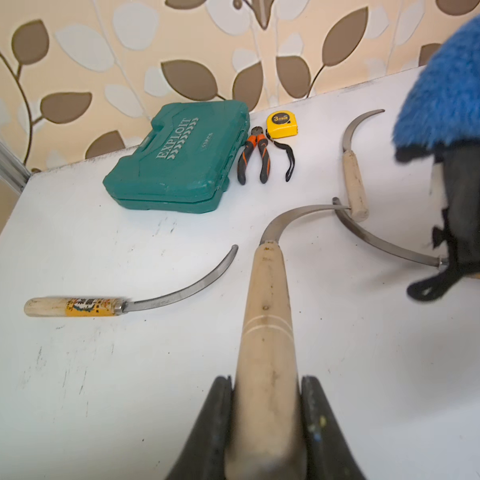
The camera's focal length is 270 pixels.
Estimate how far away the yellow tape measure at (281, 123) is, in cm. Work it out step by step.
Actual size ≈ 5.5 cm
Opposite edges: (267, 126), (296, 121)
Apparent size = √((296 - 267)² + (126 - 121)²) = 29 px
Depth = focal length · actual size / apparent size = 270 · 5.5 / 29 = 51.2 cm
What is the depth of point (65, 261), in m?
0.42
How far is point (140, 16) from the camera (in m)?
0.47
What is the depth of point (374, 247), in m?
0.34
